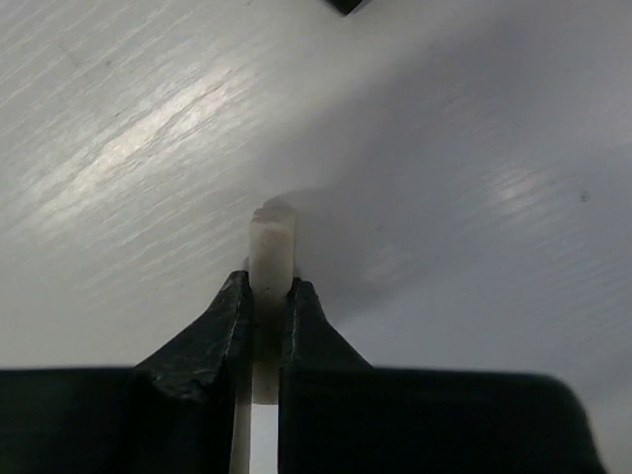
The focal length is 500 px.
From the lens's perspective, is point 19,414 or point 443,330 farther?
point 443,330

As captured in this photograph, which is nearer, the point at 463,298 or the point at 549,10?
the point at 549,10

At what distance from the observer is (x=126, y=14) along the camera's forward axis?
0.419 feet

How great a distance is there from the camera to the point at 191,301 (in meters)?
0.155

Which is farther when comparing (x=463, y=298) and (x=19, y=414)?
(x=463, y=298)

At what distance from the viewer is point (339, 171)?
14.2 centimetres

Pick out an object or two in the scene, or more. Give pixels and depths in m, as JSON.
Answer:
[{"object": "small white eraser", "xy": [271, 245], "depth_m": 0.132}]

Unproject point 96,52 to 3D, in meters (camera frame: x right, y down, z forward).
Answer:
(-0.060, -0.050, 0.130)

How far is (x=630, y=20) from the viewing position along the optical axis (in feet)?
0.430

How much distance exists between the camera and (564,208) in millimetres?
147

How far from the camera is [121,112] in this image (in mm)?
136

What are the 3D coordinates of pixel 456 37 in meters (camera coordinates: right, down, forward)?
(0.037, -0.053, 0.131)

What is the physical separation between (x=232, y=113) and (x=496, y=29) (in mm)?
74

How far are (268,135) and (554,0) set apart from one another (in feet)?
0.270

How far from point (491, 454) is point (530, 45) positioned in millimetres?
129

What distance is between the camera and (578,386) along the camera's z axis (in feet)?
0.550

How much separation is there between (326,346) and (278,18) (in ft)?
0.285

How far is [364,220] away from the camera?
0.147 meters
